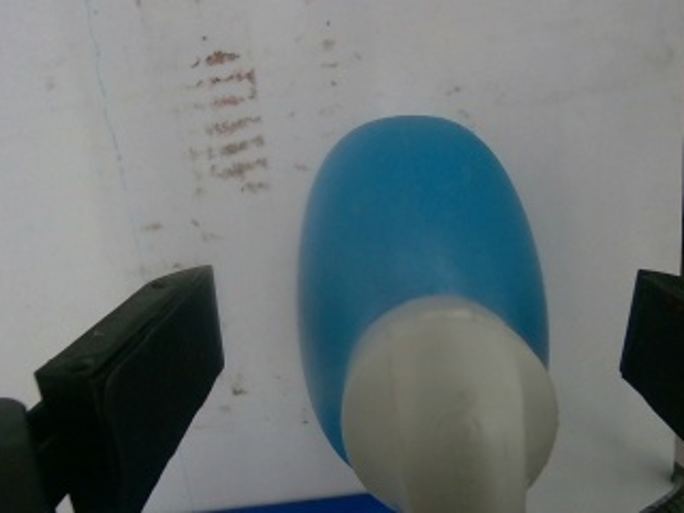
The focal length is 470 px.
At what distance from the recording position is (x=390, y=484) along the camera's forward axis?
0.064m

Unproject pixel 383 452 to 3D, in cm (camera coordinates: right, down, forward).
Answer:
(0.6, 2.7, 6.4)

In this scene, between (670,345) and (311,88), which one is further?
(311,88)

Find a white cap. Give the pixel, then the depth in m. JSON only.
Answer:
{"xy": [445, 411], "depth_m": 0.060}

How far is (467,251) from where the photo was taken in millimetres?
82

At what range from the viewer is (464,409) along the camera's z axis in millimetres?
59

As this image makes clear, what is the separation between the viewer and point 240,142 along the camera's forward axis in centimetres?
24.5

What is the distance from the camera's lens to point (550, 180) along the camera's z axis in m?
0.244

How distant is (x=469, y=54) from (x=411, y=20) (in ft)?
0.111

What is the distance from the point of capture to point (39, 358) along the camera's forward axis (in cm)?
26.8

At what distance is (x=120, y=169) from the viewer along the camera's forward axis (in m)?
0.249

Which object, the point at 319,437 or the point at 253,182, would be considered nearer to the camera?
the point at 253,182

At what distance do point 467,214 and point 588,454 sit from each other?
0.844 feet

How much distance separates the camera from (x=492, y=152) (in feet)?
0.783

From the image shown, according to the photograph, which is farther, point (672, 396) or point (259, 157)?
point (259, 157)

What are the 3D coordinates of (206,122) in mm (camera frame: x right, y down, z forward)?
(-69, -69, 243)

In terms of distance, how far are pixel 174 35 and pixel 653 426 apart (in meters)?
0.347
